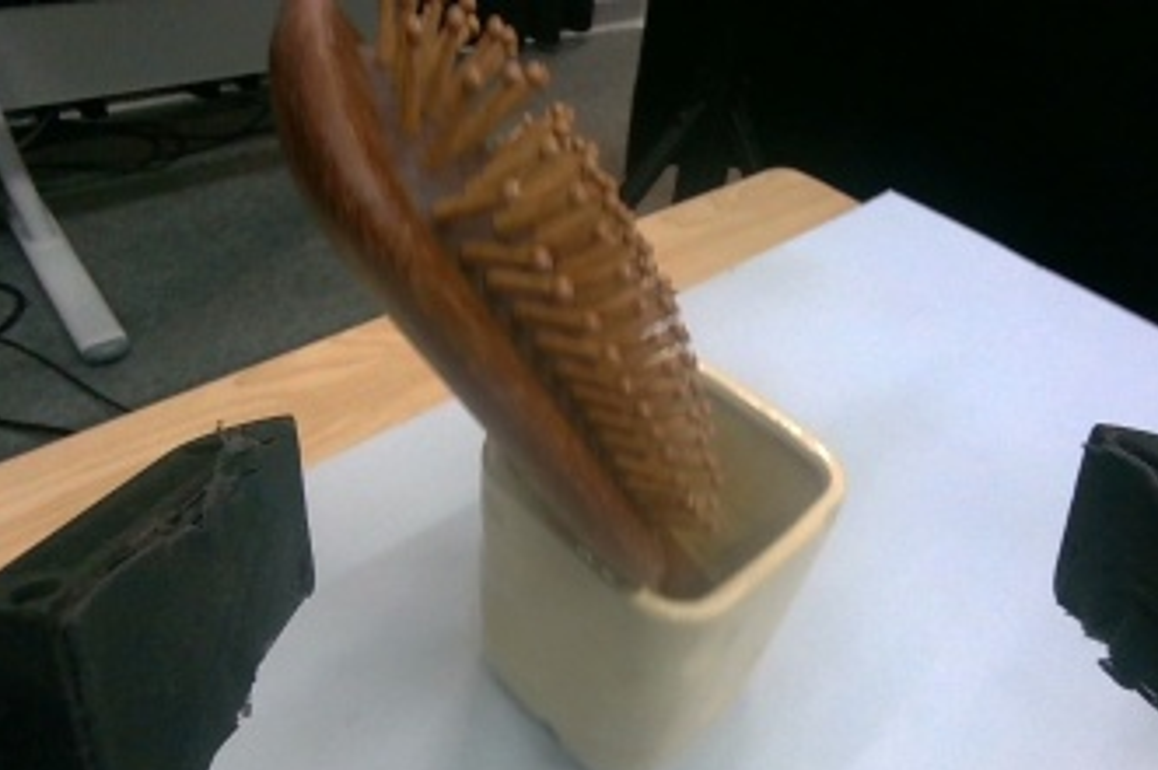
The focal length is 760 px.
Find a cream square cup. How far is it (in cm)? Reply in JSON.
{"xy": [620, 659], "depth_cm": 19.4}
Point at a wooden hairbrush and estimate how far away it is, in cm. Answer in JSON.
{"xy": [460, 190], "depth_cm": 10.6}
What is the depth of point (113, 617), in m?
0.059
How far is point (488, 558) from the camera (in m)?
0.226
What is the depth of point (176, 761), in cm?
6.5
